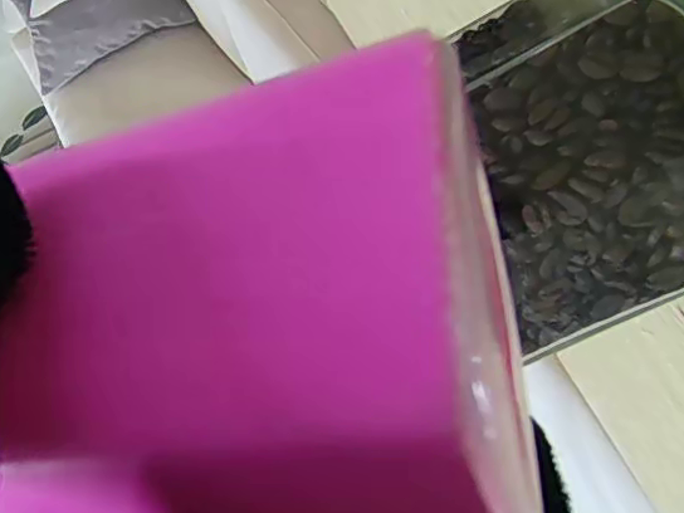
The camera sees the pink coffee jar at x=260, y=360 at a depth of 8 cm.
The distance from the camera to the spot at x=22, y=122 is 75 cm.
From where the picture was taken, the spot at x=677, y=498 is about 48 cm away.
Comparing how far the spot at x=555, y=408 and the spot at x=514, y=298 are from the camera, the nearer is the spot at x=514, y=298.
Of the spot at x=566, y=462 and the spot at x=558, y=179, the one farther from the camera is the spot at x=566, y=462.
